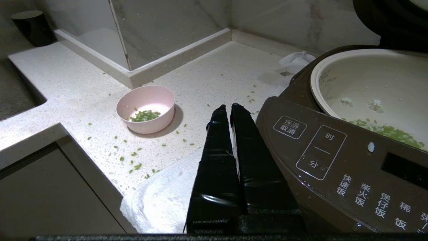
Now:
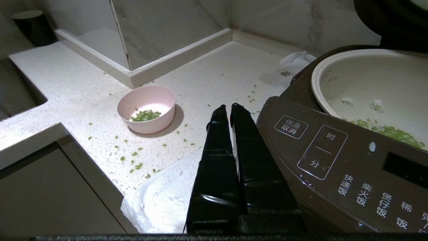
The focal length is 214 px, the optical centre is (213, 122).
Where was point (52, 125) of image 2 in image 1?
[52, 125]
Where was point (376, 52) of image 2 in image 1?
[375, 52]
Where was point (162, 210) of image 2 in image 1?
[161, 210]
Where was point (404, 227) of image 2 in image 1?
[403, 227]
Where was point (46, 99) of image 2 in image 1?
[45, 100]
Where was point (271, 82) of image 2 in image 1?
[271, 82]
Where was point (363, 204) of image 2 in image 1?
[361, 204]
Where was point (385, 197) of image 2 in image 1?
[383, 197]
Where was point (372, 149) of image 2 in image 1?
[371, 149]
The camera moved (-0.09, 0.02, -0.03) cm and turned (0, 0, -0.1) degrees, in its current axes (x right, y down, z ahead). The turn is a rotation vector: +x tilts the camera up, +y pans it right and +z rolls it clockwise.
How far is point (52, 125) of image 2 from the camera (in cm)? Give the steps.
Match in image 1: (52, 125)
Lens distortion: small
Without the rotation = (52, 125) rotated by (0, 0, 0.1) degrees = (52, 125)
Disparity in x = 52 − 52 = 0 px, too small to triangulate
Depth ≈ 45.6 cm
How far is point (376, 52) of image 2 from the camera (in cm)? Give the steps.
Match in image 1: (375, 52)
Lens distortion: small
Without the rotation = (375, 52) rotated by (0, 0, 0.1) degrees = (375, 52)
Disparity in x = 375 − 376 = -1 px, too small to triangulate
Depth ≈ 31.1 cm
